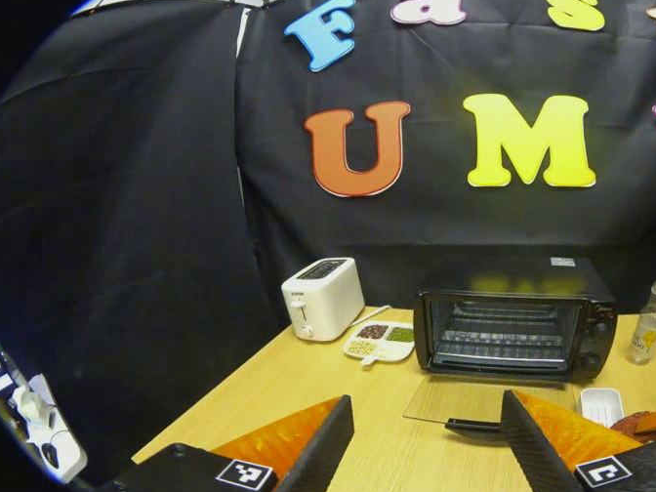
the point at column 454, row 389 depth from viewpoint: 446 millimetres
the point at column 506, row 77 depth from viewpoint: 575 millimetres
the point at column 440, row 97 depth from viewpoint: 667 millimetres
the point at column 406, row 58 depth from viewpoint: 676 millimetres
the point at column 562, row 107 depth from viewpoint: 526 millimetres
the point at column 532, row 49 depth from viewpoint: 515 millimetres
